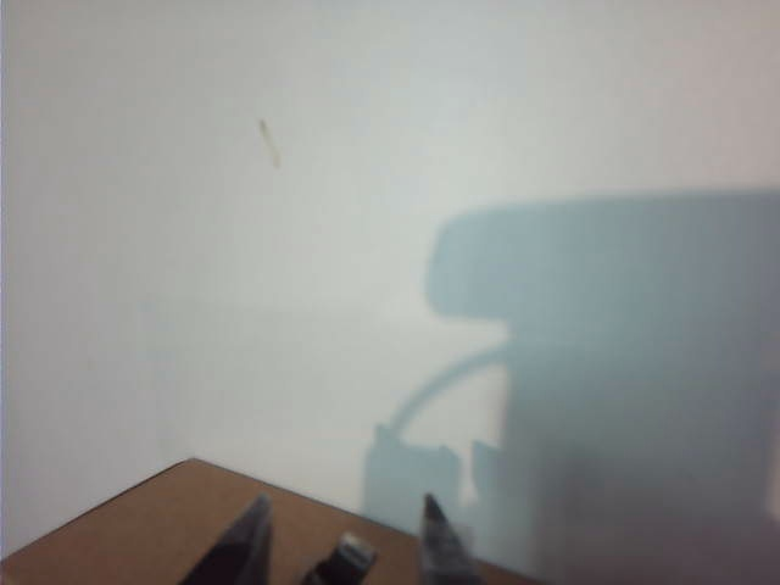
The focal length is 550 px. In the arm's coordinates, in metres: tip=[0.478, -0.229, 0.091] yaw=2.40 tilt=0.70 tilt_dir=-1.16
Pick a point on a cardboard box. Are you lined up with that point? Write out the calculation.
Cardboard box: at (148, 530)
Going straight down, the gripper lands at: (484, 418)
Gap right in the picture ≈ -0.075 m
Gap up in the picture ≈ -0.041 m
Picture right, in the arm's axes = (cos(yaw), sin(yaw)) = (cos(2.40), sin(2.40)) = (-0.737, 0.675)
Picture up, in the arm's axes = (-sin(yaw), cos(yaw)) = (-0.675, -0.737)
Move = gap right * picture right + gap up * picture up = -0.075 * (-0.737, 0.675) + (-0.041) * (-0.675, -0.737) = (0.083, -0.020) m
Target = tip + move = (0.478, -0.229) + (0.083, -0.020) = (0.561, -0.249) m
Length of the move = sqrt(0.083^2 + (-0.020)^2) = 0.085 m
Lined up (within 0.02 m)? 0.085 >= 0.02, so no
